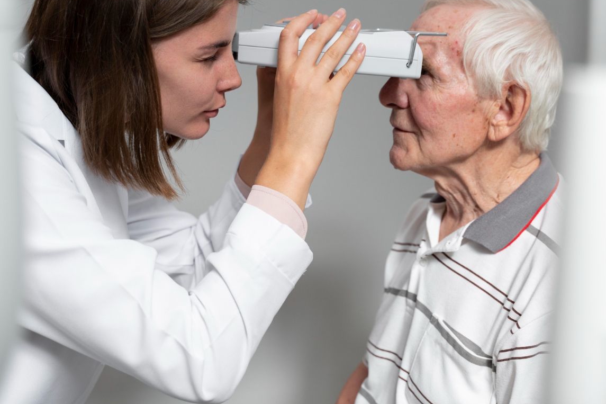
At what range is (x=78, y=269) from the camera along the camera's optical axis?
0.85 metres

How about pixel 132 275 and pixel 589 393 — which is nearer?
pixel 589 393

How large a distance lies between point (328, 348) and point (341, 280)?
8.1 inches

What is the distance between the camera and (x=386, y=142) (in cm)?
201

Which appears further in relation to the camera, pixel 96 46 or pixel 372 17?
pixel 372 17

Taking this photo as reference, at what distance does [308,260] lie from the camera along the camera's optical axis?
3.27 ft

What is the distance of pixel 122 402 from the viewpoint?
1947 millimetres

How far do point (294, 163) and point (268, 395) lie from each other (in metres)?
1.27

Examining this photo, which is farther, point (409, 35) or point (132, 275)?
point (409, 35)

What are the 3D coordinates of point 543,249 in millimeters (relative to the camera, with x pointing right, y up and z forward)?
(347, -69, 1041)

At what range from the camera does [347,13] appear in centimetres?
189

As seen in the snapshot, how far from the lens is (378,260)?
2.10m

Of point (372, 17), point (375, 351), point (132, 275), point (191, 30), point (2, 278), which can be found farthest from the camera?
point (372, 17)

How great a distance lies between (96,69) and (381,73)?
1.35ft

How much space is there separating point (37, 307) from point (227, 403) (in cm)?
125

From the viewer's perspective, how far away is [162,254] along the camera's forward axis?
1.41 meters

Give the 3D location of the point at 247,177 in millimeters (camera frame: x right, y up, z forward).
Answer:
(-105, 46, 1387)

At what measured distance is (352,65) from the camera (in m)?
1.01

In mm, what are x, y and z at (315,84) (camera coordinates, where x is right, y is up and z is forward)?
(16, 156, 972)

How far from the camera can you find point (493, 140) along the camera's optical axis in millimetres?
1138

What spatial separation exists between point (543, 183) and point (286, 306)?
1.02 m

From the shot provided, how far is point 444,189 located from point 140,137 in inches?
19.9

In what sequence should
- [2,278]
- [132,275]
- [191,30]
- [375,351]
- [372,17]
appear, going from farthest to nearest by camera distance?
[372,17] → [375,351] → [191,30] → [132,275] → [2,278]
